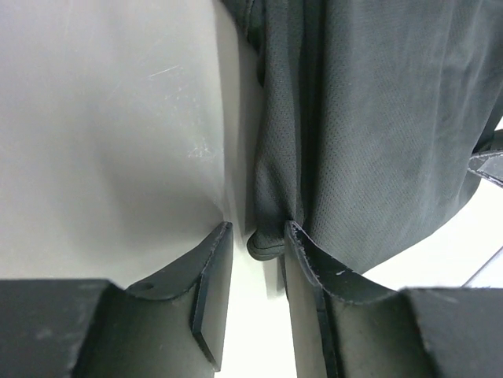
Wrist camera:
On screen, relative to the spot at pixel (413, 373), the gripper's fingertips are higher.
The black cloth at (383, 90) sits 9.4 cm from the gripper's fingertips.
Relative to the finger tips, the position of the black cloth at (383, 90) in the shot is higher.
